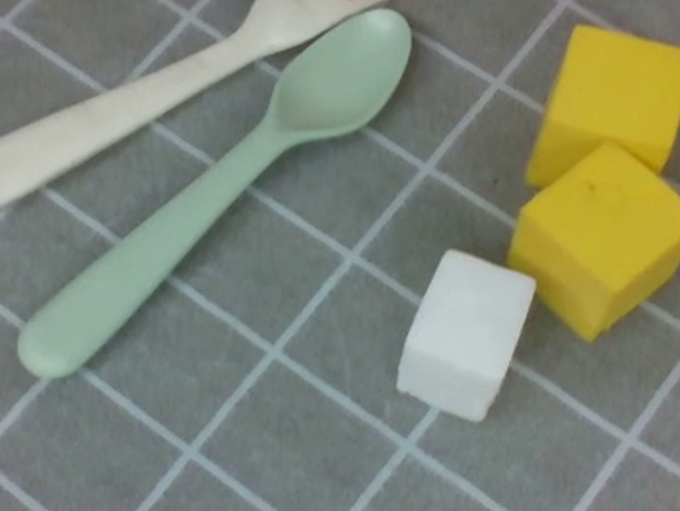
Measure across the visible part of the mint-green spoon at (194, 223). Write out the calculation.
Actual size ≈ 16.2 cm
Edge pixels: (39, 376), (404, 19)
Size in pixels = √((404 − 39)² + (376 − 19)²) = 511 px
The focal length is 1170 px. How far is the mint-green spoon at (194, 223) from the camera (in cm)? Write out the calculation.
Depth = focal length × actual size / size in pixels = 1170 × 16.2 / 511 = 37.1 cm
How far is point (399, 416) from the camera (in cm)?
34.2
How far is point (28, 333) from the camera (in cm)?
34.5
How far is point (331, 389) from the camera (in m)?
0.346
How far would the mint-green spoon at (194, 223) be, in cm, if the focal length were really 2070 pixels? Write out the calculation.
Depth = focal length × actual size / size in pixels = 2070 × 16.2 / 511 = 65.6 cm
